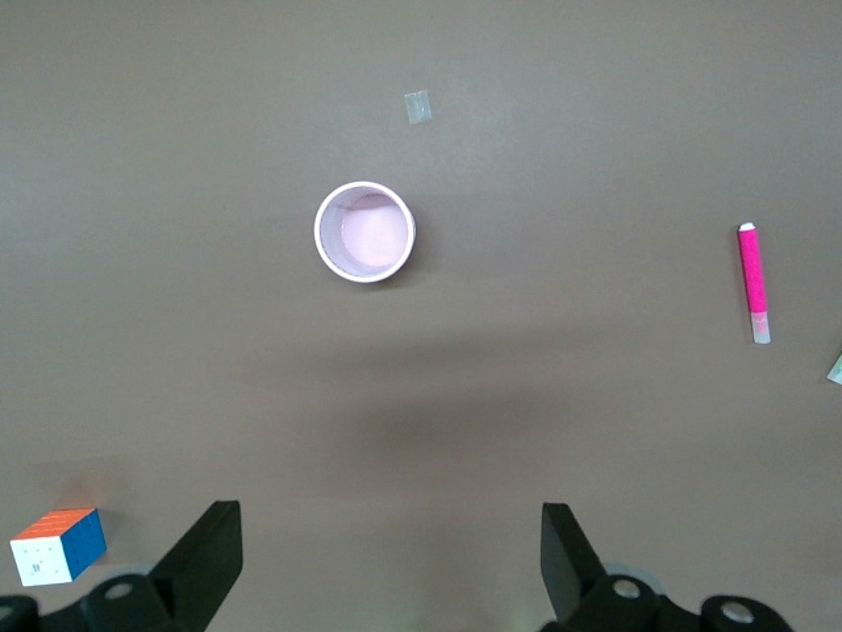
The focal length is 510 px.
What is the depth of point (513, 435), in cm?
59.2
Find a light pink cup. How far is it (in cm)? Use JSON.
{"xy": [363, 229], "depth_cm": 54.7}
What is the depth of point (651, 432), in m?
0.585
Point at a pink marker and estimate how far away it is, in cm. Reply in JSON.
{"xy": [750, 244], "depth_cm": 53.3}
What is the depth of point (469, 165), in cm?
53.6
